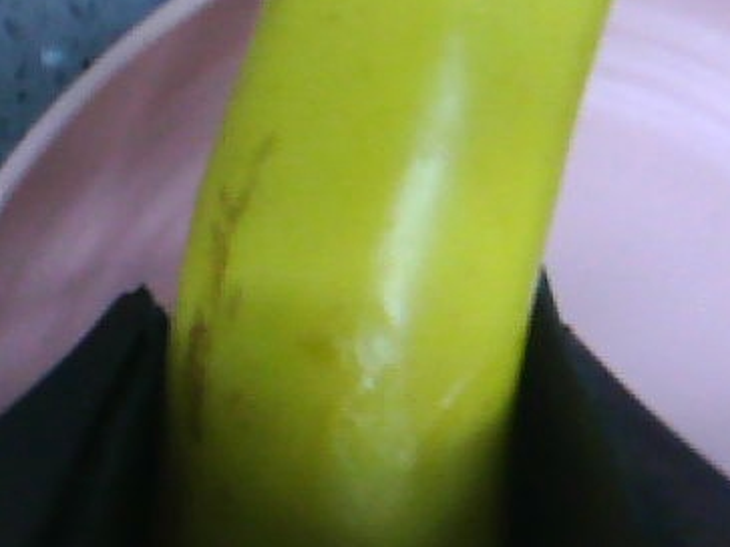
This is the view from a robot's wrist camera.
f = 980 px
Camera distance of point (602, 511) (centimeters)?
9 centimeters.

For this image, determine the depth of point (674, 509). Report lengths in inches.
I'd say 3 inches.

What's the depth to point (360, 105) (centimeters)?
About 10 centimeters.

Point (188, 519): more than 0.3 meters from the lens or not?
no

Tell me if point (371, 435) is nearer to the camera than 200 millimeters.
yes

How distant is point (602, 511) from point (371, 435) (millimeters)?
I'd say 22 millimeters.

